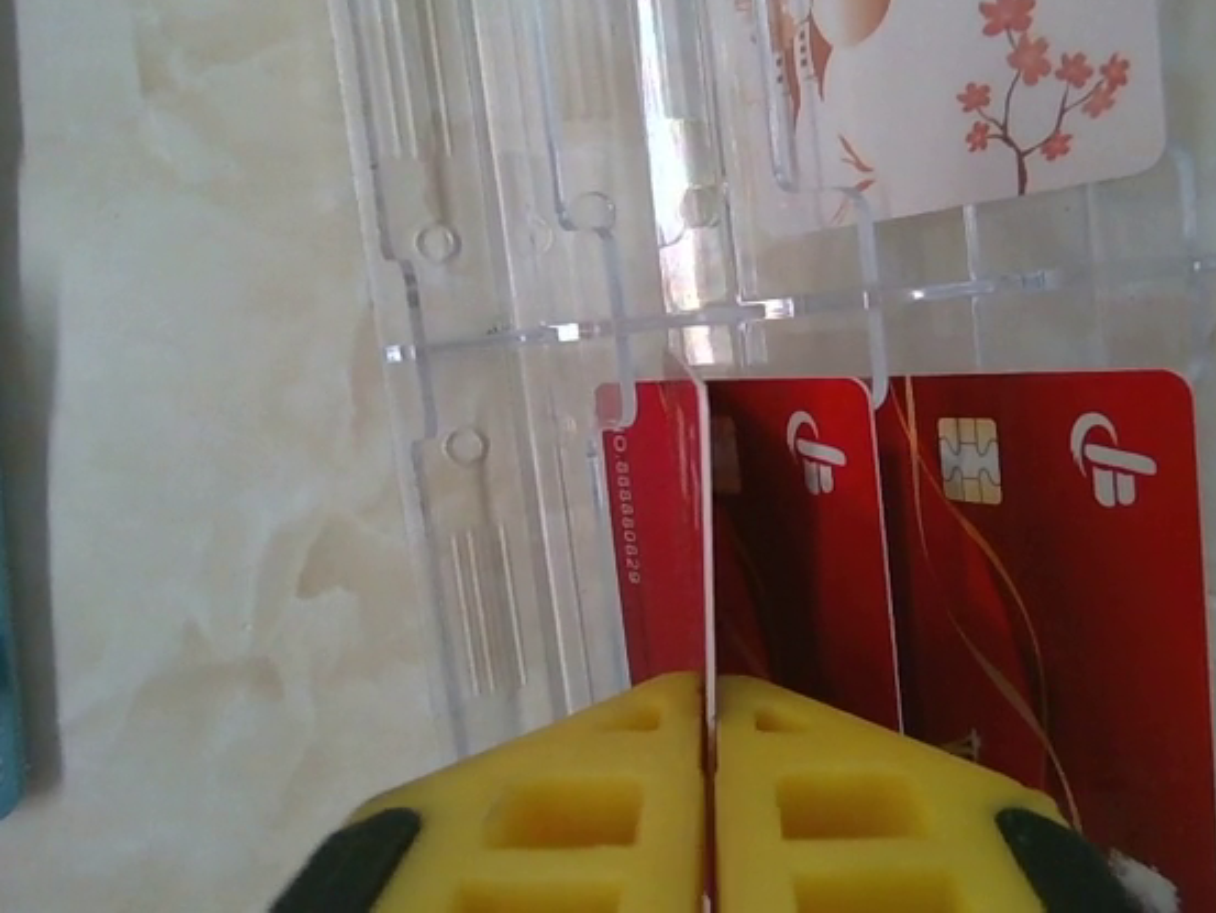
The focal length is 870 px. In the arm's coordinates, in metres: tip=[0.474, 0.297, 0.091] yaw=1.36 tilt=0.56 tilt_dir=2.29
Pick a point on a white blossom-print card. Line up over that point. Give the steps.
White blossom-print card: at (968, 12)
Spot straight below the gripper: (601, 612)
Error right in the picture ~ 0.030 m
Error up in the picture ~ 0.079 m
Picture right, in the arm's axes = (cos(yaw), sin(yaw)) = (cos(1.36), sin(1.36)) = (0.209, 0.978)
Picture up, in the arm's axes = (-sin(yaw), cos(yaw)) = (-0.978, 0.209)
Move = error right * picture right + error up * picture up = 0.030 * (0.209, 0.978) + 0.079 * (-0.978, 0.209) = (-0.071, 0.046) m
New position = tip + move = (0.474, 0.297) + (-0.071, 0.046) = (0.403, 0.343) m
Distance to move = sqrt((-0.071)**2 + 0.046**2) = 0.085 m
Lined up before the move (within 0.02 m)? 0.085 >= 0.02, so no
